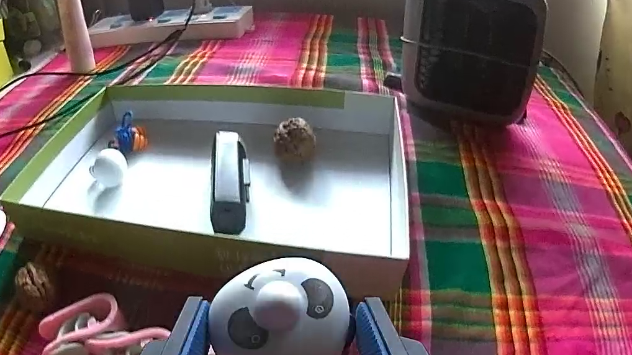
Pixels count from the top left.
To get the panda-faced white toy at (278, 321) sharp after focusing on the grey-and-black heater, would the focus have to move farther out?

no

Which side of the grey-and-black heater would you tap to send it away from the middle of the picture, left or right?

left

A puck slides from the grey-and-black heater horizontally toward the left border of the image. Will it go over the image's central vertical line?

yes

In this photo, which way should my eyes move to go from the brown walnut to the small blue-and-orange toy at (128, 133), right or left?

left

Turn this photo 90° to the right: does the small blue-and-orange toy at (128, 133) end up above or below the brown walnut?

above

